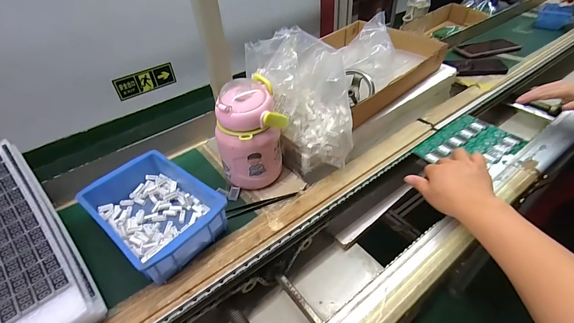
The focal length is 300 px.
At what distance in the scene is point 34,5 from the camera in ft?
4.308

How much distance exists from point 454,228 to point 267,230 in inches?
10.33

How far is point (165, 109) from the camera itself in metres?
2.129

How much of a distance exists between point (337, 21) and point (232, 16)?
685 mm

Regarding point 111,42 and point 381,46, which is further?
point 111,42

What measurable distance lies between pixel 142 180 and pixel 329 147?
0.318 meters

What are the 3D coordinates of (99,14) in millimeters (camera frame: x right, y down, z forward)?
(-1009, -791, 1611)

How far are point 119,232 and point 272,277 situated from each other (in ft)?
0.779

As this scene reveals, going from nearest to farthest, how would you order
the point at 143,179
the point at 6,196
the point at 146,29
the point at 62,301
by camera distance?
the point at 62,301 < the point at 6,196 < the point at 143,179 < the point at 146,29

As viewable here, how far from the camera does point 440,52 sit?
65.4 cm

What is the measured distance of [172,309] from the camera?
370mm

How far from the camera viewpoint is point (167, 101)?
6.889 feet

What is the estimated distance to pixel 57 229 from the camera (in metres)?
0.400

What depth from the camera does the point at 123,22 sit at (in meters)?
1.734

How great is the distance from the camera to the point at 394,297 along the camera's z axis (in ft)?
1.169

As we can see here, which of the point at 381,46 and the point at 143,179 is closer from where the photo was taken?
the point at 143,179

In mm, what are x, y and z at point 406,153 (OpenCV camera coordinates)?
(222, -15, 558)

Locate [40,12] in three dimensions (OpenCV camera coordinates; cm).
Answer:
(-110.8, -67.1, 134.7)

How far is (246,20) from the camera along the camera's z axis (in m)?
1.489

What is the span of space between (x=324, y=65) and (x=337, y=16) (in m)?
0.607

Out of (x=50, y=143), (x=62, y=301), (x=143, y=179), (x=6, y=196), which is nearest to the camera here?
(x=62, y=301)

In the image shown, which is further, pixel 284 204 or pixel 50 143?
pixel 50 143

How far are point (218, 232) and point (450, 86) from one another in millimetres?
650
